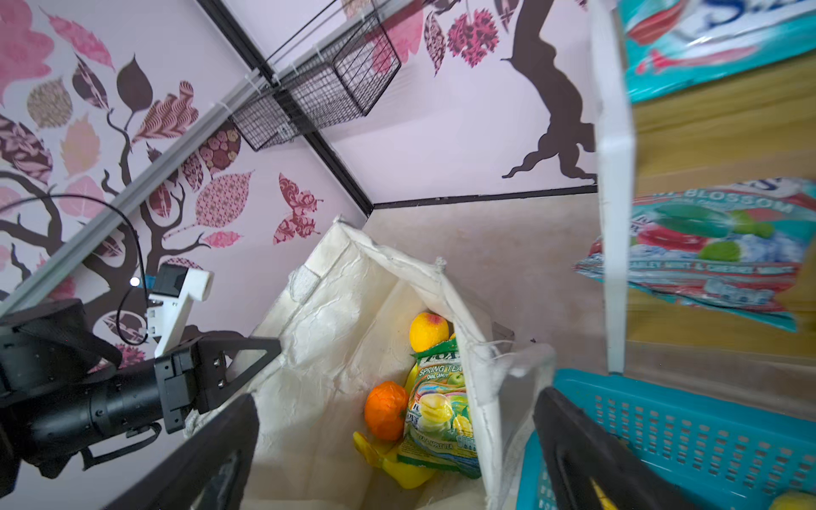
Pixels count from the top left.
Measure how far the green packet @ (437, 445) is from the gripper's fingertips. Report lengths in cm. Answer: 31.8 centimeters.
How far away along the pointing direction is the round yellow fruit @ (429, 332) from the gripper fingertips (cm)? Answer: 27.7 centimeters.
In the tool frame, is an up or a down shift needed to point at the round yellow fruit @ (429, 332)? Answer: Down.
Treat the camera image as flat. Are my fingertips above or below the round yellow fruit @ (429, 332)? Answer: Below.
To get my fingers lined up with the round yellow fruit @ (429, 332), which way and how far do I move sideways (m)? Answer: 0.055 meters to the right.
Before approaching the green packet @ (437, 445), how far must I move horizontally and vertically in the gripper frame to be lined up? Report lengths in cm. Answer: 5.4 centimeters to the right, then 27.7 centimeters down.
